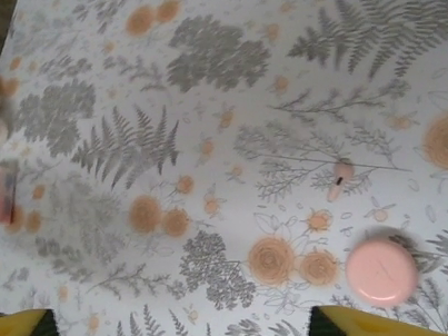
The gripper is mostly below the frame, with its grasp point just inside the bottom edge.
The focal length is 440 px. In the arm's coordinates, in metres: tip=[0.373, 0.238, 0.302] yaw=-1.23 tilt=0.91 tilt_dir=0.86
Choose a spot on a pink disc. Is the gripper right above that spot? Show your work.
Pink disc: pixel (381, 273)
Where the gripper would land: (386, 306)
Offset right in the image ≈ 0.004 m
Offset up in the image ≈ 0.023 m
Image right, in the arm's axes = (cos(yaw), sin(yaw)) = (cos(-1.23), sin(-1.23)) = (0.334, -0.942)
Image up, in the arm's axes = (-sin(yaw), cos(yaw)) = (0.942, 0.334)
Move = offset right · image right + offset up · image up = 0.004 · (0.334, -0.942) + 0.023 · (0.942, 0.334) = (0.023, 0.004) m
Goal = tip + move = (0.373, 0.238) + (0.023, 0.004) = (0.396, 0.242) m
Distance to move = √(0.023² + 0.004²) = 0.023 m
Lined up (within 0.02 m)? 0.023 ≥ 0.02, so no
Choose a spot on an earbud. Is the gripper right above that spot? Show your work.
Earbud: pixel (342, 168)
Where the gripper would land: (386, 306)
Offset right in the image ≈ -0.015 m
Offset up in the image ≈ 0.107 m
Image right, in the arm's axes = (cos(yaw), sin(yaw)) = (cos(-1.23), sin(-1.23)) = (0.334, -0.942)
Image up, in the arm's axes = (-sin(yaw), cos(yaw)) = (0.942, 0.334)
Move = offset right · image right + offset up · image up = -0.015 · (0.334, -0.942) + 0.107 · (0.942, 0.334) = (0.096, 0.050) m
Goal = tip + move = (0.373, 0.238) + (0.096, 0.050) = (0.469, 0.288) m
Distance to move = √(0.096² + 0.050²) = 0.108 m
Lined up (within 0.02 m)? 0.108 ≥ 0.02, so no
